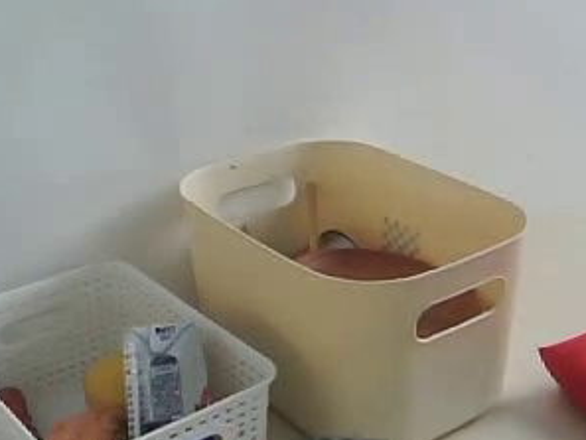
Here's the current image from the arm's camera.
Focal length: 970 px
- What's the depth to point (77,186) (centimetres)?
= 71.1
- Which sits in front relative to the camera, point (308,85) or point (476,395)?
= point (476,395)
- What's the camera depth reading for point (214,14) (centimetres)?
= 71.5
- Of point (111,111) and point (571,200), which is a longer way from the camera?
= point (571,200)
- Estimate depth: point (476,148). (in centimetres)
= 90.1
